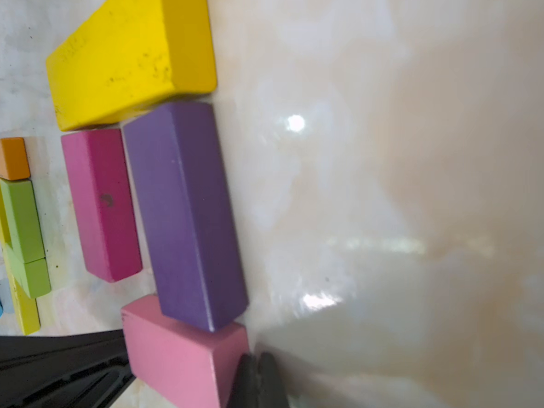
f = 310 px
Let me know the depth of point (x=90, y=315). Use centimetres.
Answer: Maybe 20.3 centimetres.
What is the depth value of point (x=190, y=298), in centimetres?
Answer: Close to 9.0 centimetres.
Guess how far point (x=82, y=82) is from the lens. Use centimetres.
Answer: Its depth is about 11.1 centimetres.
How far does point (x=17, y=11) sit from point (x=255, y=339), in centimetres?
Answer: Looks like 23.7 centimetres.
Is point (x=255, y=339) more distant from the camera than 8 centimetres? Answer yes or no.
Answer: Yes
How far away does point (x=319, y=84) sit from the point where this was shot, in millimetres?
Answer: Maybe 70 millimetres.
